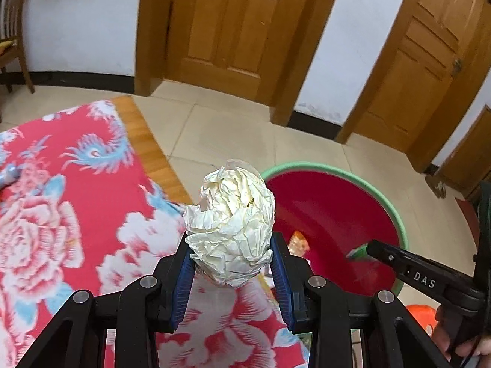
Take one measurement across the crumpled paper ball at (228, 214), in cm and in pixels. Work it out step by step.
Actual span ≈ 6.1 cm
Edges: (225, 285), (232, 161)
Span in the image = √((232 − 225)² + (285 − 161)²) = 124 px
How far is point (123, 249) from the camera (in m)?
0.178
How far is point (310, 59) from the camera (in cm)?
106.9
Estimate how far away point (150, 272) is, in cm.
17.1
